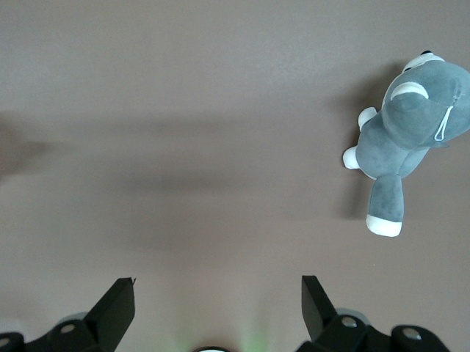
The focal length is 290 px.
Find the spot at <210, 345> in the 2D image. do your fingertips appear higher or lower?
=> Higher.
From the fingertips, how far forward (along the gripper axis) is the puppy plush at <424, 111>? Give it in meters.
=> 0.202 meters.
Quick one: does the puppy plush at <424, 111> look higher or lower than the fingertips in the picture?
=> Higher.
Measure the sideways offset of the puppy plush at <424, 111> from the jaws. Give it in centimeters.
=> Right: 24.9 centimeters.
